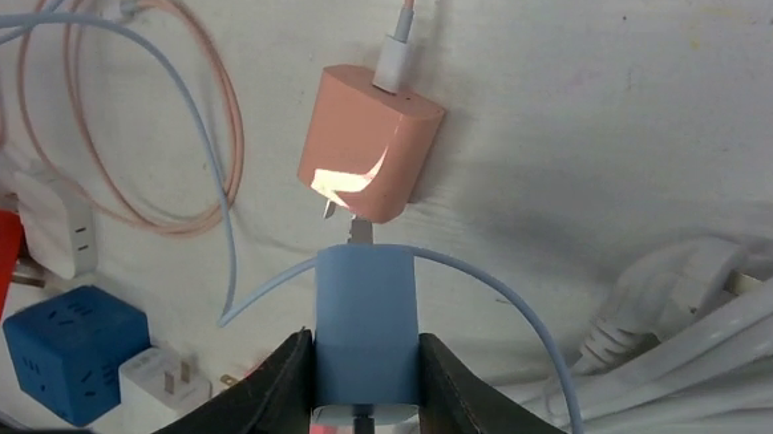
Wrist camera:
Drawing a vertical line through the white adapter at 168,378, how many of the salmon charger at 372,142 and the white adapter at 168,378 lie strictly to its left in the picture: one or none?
none
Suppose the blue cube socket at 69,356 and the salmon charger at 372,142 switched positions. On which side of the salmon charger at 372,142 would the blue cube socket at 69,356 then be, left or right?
right
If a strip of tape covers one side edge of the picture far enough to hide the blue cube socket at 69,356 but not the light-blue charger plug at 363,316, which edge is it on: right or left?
left
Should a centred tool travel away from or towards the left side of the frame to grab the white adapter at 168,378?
towards
